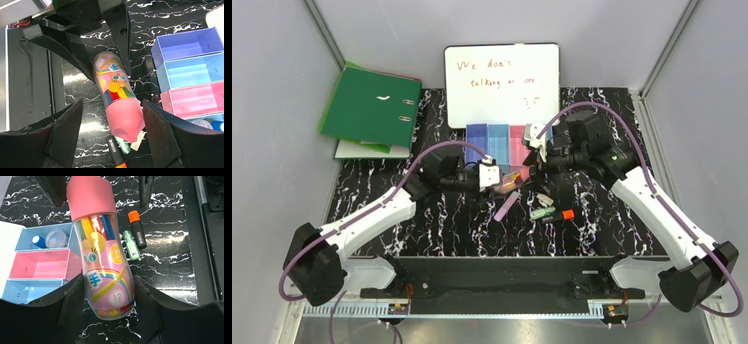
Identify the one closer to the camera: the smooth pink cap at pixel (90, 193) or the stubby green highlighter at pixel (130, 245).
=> The smooth pink cap
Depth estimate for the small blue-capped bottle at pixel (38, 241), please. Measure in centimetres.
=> About 36.6 cm
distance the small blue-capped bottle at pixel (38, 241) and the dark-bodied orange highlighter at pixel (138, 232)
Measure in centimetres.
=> About 27.0 cm
